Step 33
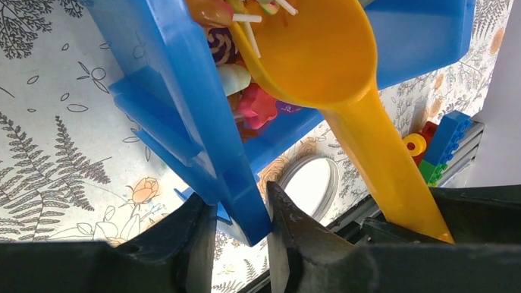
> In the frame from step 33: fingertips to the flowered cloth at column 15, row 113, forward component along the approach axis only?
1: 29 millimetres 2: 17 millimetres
1
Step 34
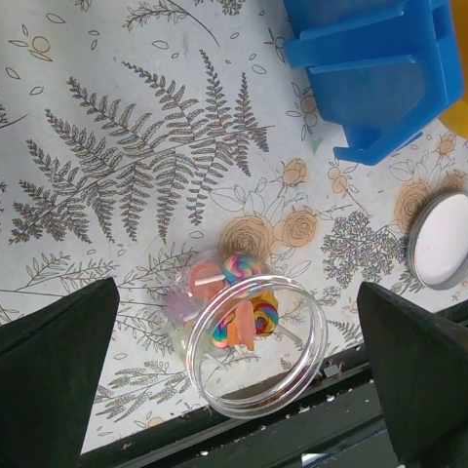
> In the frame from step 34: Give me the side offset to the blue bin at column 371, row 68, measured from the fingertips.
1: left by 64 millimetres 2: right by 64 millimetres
2
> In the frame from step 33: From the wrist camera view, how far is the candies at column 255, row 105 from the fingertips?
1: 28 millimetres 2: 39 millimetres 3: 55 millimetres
2
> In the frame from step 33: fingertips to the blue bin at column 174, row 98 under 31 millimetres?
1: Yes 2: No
2
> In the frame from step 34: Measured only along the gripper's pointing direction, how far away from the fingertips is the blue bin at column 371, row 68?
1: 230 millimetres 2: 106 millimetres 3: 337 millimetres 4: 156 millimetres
2
